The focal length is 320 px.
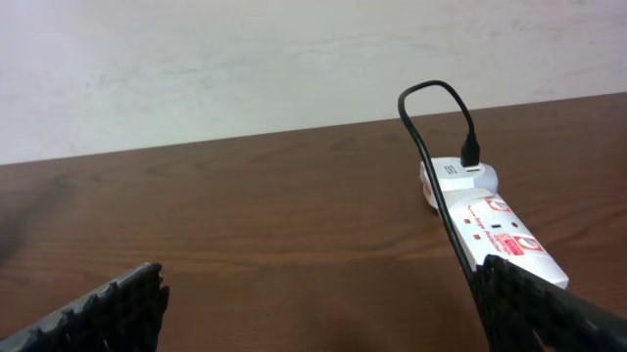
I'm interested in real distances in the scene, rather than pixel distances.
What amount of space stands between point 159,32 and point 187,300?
1.497ft

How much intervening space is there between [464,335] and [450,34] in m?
0.474

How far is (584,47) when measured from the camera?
53.1 cm

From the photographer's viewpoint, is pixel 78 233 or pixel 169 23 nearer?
pixel 78 233

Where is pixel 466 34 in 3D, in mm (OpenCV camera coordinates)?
(261, -234, 526)

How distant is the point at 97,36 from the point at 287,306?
1.850ft

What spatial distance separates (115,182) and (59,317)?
1.821 ft

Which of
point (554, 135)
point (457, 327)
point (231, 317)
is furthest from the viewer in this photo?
point (554, 135)

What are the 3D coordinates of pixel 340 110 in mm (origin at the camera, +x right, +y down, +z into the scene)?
(57, -122, 604)

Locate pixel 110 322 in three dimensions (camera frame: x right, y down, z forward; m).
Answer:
(-0.046, 0.034, 0.073)

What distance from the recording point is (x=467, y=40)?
20.93 inches

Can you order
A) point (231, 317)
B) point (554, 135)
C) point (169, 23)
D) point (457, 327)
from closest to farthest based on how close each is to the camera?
point (457, 327), point (231, 317), point (554, 135), point (169, 23)

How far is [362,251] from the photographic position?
1.072 feet

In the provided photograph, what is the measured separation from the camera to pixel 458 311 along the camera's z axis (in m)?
0.256

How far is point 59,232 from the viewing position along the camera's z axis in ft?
1.444

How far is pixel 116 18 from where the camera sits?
0.529m

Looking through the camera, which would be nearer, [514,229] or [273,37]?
[514,229]

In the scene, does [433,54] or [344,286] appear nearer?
[344,286]

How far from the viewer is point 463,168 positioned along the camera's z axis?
12.93 inches

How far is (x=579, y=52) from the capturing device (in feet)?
1.755

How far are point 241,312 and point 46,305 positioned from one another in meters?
0.218

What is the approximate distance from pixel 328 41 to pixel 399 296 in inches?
16.83

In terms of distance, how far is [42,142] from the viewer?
657 millimetres
